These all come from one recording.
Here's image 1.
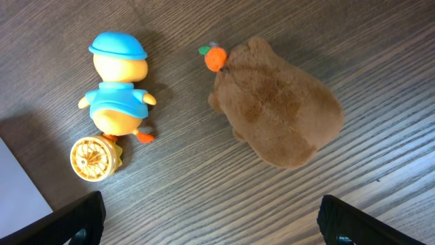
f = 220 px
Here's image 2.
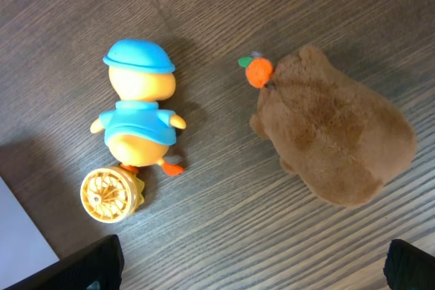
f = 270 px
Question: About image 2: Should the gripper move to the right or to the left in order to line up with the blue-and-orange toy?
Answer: left

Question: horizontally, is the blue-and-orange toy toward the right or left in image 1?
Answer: left

